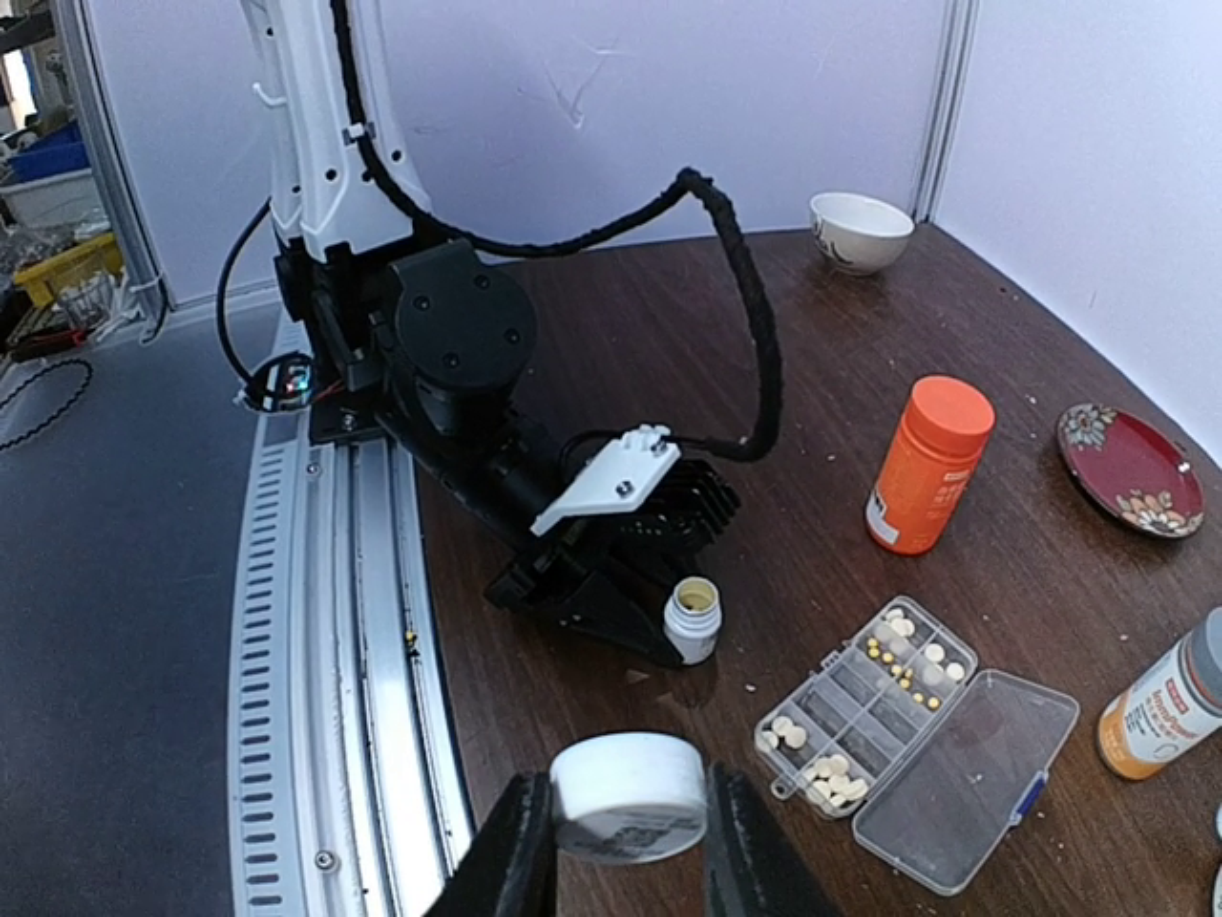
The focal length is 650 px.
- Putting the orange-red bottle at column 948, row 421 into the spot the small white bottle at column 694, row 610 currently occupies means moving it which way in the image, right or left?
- Left.
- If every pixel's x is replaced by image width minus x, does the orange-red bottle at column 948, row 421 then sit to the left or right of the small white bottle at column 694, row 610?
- Left.
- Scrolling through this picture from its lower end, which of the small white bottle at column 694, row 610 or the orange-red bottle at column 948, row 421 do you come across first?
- The small white bottle.
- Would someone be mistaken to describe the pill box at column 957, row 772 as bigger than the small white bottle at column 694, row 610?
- No.
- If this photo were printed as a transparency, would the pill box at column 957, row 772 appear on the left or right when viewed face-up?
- Right.
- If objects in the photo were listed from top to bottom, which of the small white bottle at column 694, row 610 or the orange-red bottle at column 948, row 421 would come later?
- The small white bottle.
